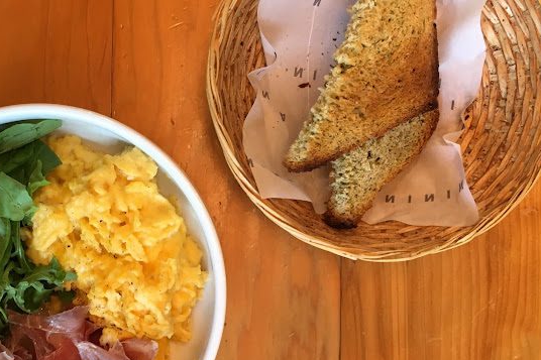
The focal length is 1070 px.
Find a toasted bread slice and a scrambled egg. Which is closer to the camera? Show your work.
Toasted bread slice: pixel (373, 168), depth ≈ 65.6 cm
Scrambled egg: pixel (117, 242), depth ≈ 58.4 cm
Compare the depths: 58.4 < 65.6
Answer: scrambled egg
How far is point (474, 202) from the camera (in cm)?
65.5
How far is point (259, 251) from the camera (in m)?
0.658
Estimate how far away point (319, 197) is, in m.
0.672
